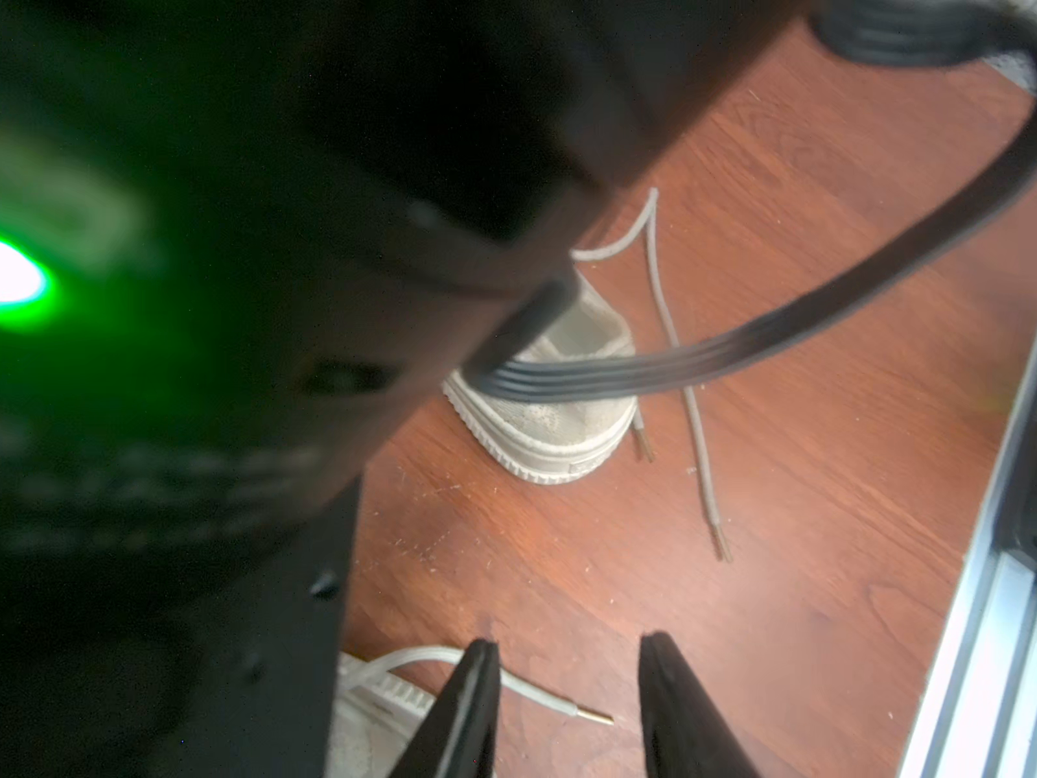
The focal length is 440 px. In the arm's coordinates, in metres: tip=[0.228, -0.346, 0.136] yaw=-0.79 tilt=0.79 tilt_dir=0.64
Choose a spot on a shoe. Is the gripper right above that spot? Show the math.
Shoe: pixel (554, 441)
Going straight down, the gripper lands at: (538, 594)
Offset right in the image ≈ 0.002 m
Offset up in the image ≈ 0.059 m
Image right, in the arm's axes = (cos(yaw), sin(yaw)) = (cos(-0.79), sin(-0.79)) = (0.704, -0.710)
Image up, in the arm's axes = (-sin(yaw), cos(yaw)) = (0.710, 0.704)
Move = offset right × image right + offset up × image up = 0.002 × (0.704, -0.710) + 0.059 × (0.710, 0.704) = (0.043, 0.040) m
Goal = tip + move = (0.228, -0.346) + (0.043, 0.040) = (0.271, -0.306) m
Distance to move = √(0.043² + 0.040²) = 0.059 m
Lined up (within 0.02 m)? 0.059 ≥ 0.02, so no
